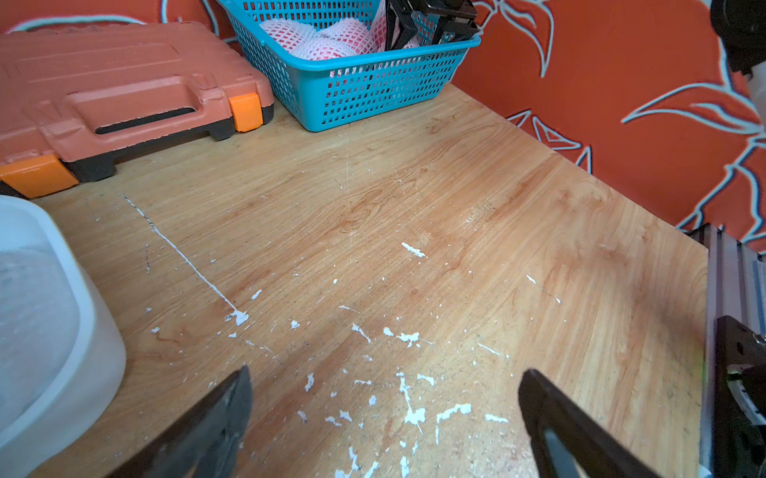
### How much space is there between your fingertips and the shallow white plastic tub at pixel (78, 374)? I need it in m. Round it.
Around 0.16m

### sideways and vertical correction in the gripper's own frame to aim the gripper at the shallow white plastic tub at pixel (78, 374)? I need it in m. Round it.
Left by 0.15m, then down by 0.03m

